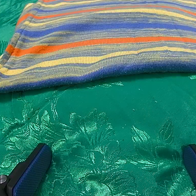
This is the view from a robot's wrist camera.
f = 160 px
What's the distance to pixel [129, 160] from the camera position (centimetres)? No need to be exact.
9cm

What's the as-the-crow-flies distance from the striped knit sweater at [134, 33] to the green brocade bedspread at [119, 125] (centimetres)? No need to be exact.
10cm

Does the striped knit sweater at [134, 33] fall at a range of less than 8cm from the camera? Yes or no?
no

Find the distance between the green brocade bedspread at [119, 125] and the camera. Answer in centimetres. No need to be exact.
10cm

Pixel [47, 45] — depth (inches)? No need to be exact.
6in

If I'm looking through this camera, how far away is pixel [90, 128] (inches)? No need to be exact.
4in

